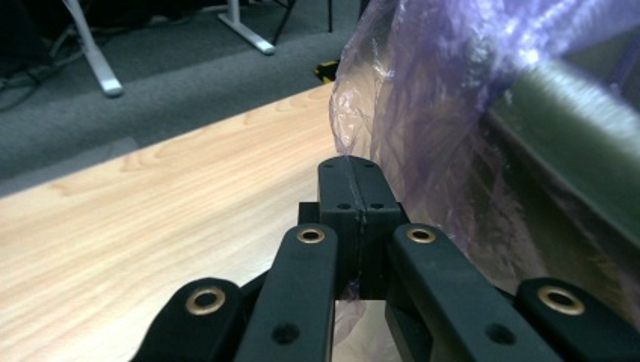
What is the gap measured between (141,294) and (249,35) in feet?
6.026

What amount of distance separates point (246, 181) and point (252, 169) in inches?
0.63

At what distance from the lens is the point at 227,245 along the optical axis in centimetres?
24.4

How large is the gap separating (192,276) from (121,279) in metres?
0.046

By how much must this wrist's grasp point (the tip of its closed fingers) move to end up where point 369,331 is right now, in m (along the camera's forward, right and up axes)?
(0.099, 0.022, -0.091)

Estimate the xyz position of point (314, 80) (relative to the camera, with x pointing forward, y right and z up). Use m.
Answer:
(1.644, -0.019, 0.502)

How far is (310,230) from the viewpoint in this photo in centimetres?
7.7

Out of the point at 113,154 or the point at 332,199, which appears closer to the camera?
the point at 332,199

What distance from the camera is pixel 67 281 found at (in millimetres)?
212

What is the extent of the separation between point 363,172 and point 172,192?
0.698 ft

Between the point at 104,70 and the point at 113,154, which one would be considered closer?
the point at 113,154

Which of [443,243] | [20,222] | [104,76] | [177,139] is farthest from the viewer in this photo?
[104,76]

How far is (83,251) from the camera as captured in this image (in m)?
0.227

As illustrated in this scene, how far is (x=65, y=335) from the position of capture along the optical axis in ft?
0.627

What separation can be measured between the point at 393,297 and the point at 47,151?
1.431m

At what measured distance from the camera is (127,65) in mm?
1535

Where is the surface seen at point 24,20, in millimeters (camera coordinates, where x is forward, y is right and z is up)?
(1147, -1035, 565)

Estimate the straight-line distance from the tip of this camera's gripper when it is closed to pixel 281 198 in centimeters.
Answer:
17.3

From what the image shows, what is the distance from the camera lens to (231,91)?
149.8cm

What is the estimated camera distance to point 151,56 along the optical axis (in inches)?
63.52

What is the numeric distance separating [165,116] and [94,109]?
0.920 ft

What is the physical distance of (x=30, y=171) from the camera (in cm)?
106.6

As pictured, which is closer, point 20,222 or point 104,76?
point 20,222

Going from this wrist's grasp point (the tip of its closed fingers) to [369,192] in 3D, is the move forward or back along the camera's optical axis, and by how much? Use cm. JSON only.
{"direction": "back", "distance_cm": 1.9}

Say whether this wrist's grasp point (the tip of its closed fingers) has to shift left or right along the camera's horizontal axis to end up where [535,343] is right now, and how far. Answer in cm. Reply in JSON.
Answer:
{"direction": "right", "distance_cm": 2.2}

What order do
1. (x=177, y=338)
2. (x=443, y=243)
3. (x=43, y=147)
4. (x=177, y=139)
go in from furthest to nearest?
(x=43, y=147)
(x=177, y=139)
(x=443, y=243)
(x=177, y=338)

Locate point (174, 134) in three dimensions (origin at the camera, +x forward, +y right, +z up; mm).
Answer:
(1262, -558, 176)
